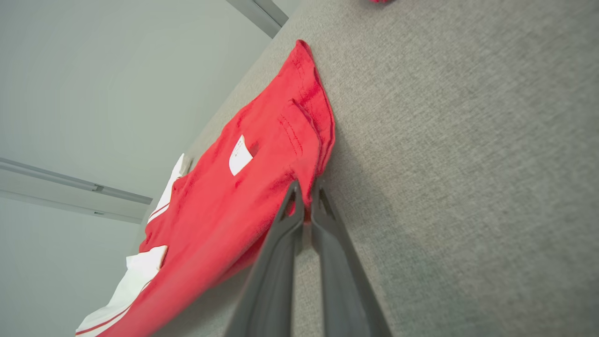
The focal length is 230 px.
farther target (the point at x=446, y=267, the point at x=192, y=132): the point at x=192, y=132
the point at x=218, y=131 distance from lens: 13 inches
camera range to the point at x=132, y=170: 36 inches
